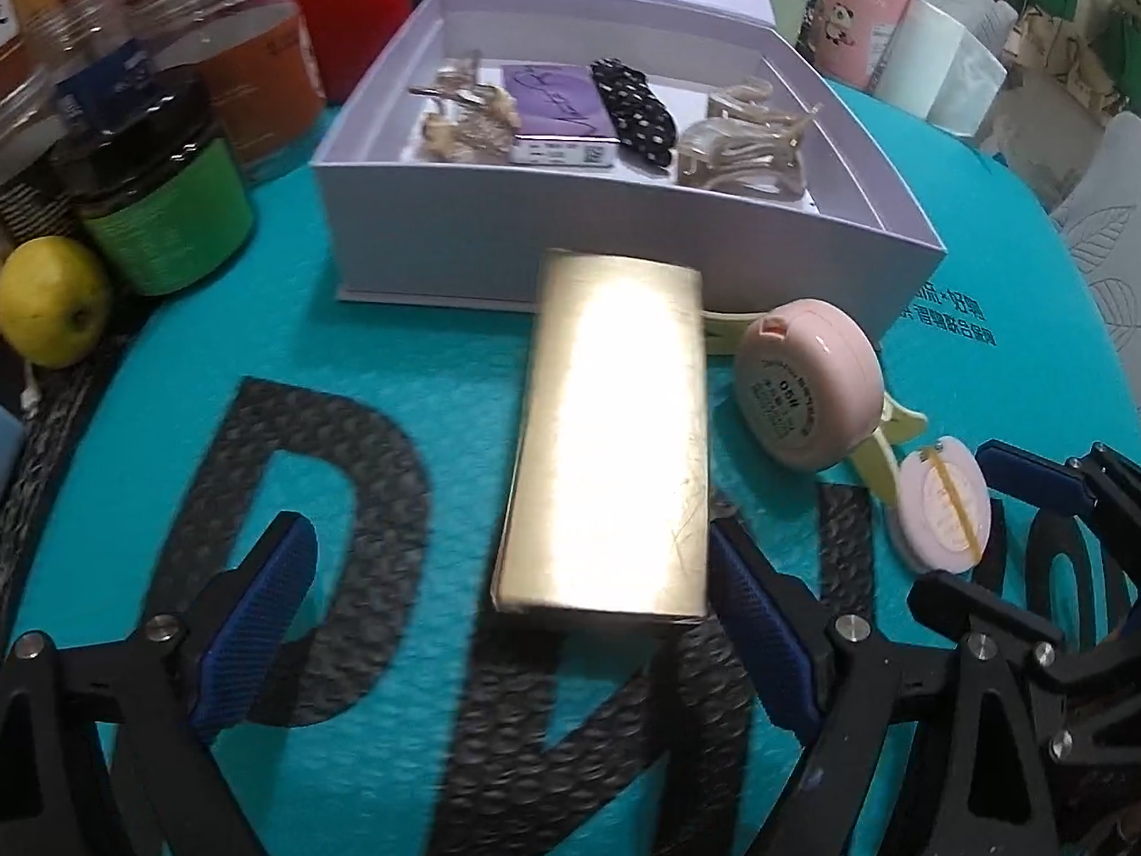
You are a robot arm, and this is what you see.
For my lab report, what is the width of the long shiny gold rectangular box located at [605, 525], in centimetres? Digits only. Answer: 4.4
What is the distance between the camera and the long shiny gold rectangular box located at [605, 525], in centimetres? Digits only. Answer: 10.7
